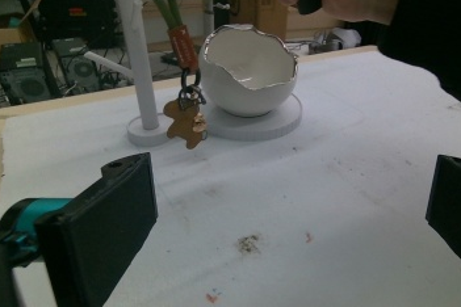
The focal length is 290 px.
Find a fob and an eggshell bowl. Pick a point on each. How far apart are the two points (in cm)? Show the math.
Fob: pixel (310, 7), depth ≈ 24.8 cm
Eggshell bowl: pixel (247, 63), depth ≈ 43.3 cm
Offset in the image plane ≈ 6.5 cm
Depth offset = 43.3 − 24.8 = 18.5 cm
Total distance = √(offset in the image plane² + depth offset²) = √(6.5² + 18.5²) = 19.6 cm
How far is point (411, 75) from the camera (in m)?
0.64
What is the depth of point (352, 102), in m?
0.50
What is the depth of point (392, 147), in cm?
39.3
